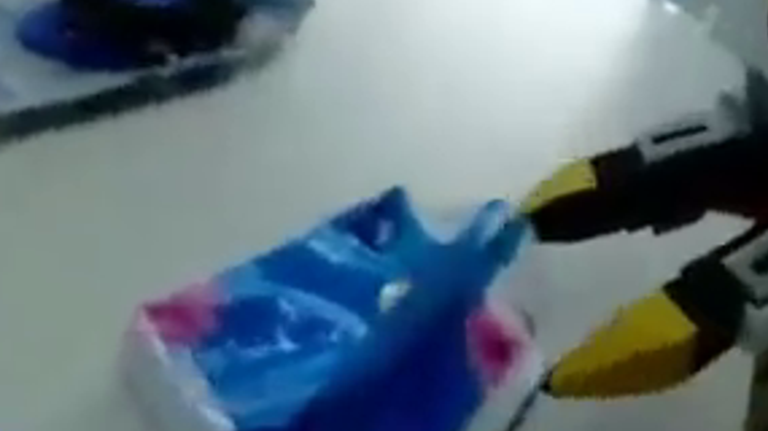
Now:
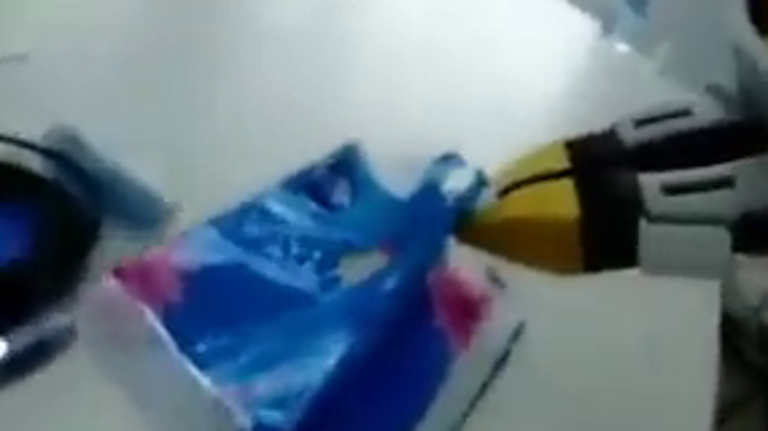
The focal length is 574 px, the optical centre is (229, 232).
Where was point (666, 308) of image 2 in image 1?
hidden
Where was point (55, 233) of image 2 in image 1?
[216, 2]
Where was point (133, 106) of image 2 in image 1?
out of view
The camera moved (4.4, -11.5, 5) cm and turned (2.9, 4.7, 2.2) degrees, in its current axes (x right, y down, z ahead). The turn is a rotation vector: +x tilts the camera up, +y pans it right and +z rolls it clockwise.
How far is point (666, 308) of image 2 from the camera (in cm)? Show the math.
Match in image 1: hidden, so can't triangulate
Estimated depth ≈ 38.6 cm
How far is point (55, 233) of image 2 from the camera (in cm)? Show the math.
Match in image 1: (216, 2)
Lens distortion: too large to triangulate
Estimated depth ≈ 26.2 cm
